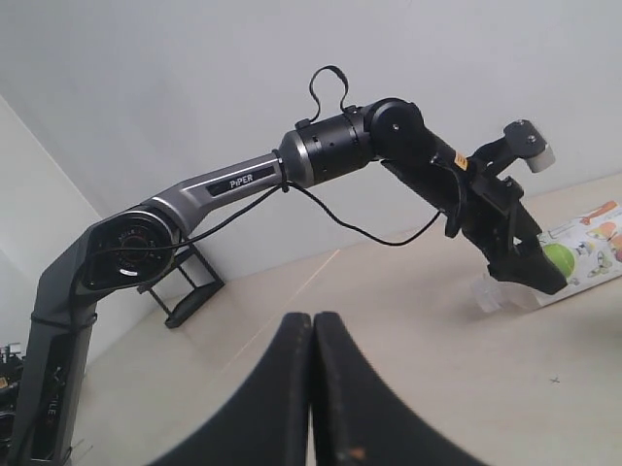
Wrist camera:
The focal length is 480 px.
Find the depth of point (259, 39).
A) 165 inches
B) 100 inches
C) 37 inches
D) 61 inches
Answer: C
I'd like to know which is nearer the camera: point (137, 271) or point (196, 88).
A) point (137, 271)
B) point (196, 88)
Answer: A
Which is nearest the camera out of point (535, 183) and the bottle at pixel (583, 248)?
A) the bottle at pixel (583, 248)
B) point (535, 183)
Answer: A
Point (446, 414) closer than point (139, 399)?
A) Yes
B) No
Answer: A
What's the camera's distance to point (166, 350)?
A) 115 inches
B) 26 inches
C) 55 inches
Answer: C
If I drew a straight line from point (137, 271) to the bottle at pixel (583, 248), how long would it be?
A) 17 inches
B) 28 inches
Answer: A
